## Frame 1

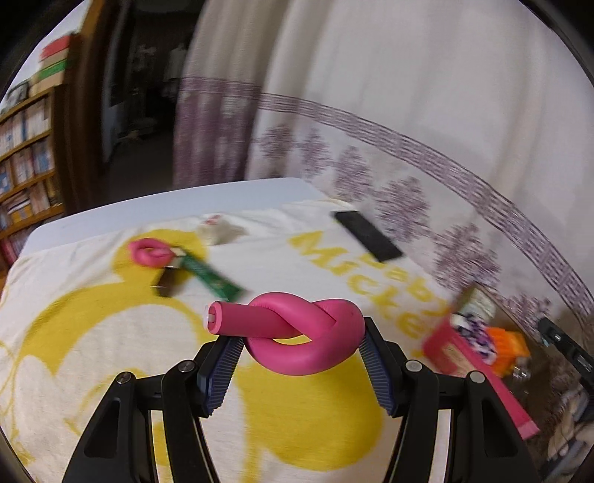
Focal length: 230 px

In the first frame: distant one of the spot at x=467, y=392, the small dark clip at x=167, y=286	the small dark clip at x=167, y=286
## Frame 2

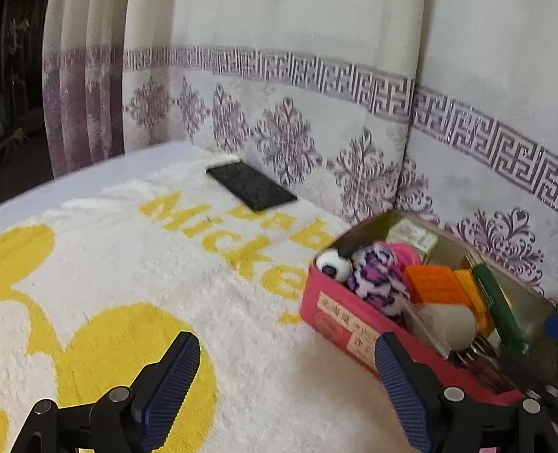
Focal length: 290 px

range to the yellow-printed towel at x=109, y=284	26 centimetres
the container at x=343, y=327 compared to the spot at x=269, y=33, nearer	the container at x=343, y=327
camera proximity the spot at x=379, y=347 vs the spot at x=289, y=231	the spot at x=379, y=347
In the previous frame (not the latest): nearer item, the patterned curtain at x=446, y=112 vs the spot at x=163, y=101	the patterned curtain at x=446, y=112
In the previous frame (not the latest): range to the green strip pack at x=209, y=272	28 centimetres
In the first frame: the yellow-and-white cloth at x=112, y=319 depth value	20 centimetres
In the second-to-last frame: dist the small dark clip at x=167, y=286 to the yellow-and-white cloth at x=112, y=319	9 centimetres
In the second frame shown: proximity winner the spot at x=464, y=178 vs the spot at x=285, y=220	the spot at x=464, y=178
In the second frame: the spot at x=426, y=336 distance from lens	17 centimetres
